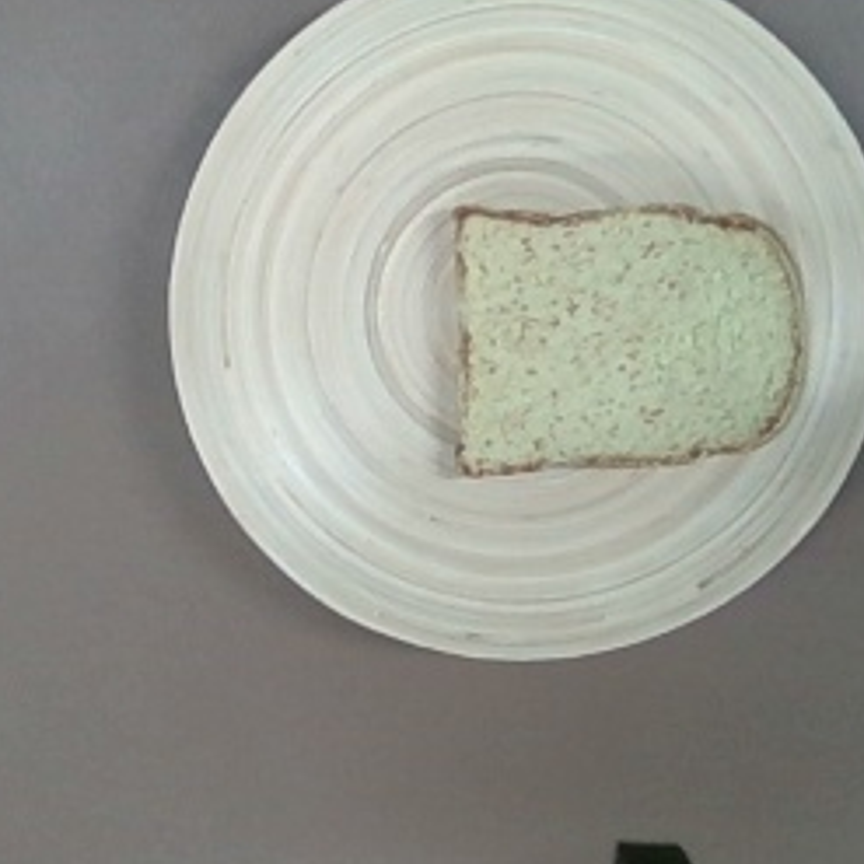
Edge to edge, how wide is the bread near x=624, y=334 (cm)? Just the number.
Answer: 14.1
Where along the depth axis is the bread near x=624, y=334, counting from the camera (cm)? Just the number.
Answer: 58.0
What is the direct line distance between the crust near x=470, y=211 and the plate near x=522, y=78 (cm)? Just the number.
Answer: 6.0
